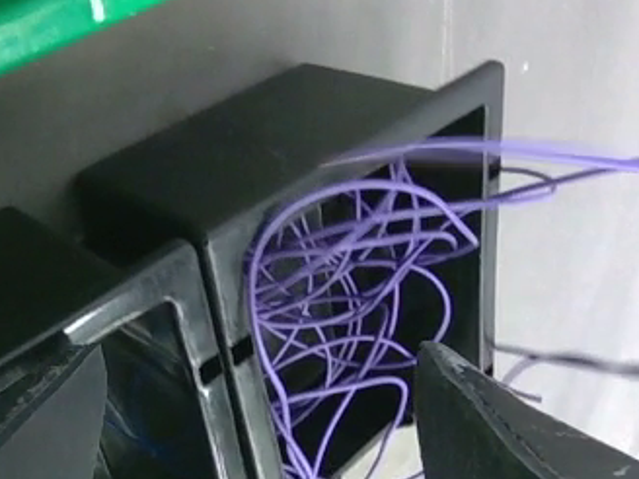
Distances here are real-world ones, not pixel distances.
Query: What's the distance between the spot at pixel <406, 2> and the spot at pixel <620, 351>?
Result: 47.1 centimeters
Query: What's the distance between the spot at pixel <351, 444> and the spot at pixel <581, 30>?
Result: 27.3 centimeters
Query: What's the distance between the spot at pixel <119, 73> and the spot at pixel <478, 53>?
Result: 19.9 centimeters
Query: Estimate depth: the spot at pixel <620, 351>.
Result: 68.4 centimeters
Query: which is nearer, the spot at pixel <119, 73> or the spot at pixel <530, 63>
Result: the spot at pixel <119, 73>
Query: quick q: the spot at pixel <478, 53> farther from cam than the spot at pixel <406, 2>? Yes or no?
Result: yes
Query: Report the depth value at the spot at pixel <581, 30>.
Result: 44.1 centimeters
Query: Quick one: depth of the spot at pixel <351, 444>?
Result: 30.9 centimeters
